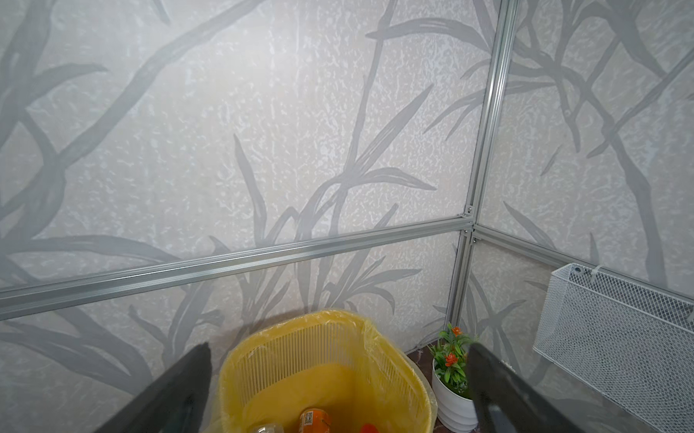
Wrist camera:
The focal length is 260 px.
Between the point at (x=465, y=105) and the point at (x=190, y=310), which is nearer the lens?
the point at (x=190, y=310)
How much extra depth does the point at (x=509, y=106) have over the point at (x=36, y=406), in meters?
0.289 metres
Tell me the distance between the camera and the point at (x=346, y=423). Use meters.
0.511 metres
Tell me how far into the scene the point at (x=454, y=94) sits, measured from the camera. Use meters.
0.650 metres
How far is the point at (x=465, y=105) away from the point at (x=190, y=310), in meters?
0.760 metres
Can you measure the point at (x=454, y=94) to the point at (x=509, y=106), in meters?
0.154 metres
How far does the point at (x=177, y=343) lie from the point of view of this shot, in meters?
0.477 metres
